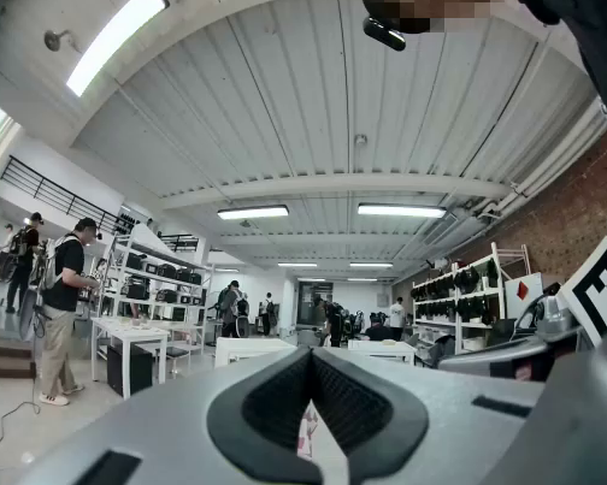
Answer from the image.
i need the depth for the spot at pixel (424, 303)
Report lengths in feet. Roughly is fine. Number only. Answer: 11
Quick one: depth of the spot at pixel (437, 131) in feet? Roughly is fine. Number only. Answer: 5
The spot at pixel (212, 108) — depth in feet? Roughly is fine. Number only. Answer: 5
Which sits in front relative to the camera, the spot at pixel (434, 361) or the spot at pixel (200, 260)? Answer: spot at pixel (434, 361)
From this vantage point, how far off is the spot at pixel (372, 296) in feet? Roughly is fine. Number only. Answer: 18
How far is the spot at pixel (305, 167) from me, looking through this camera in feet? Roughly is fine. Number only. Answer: 7
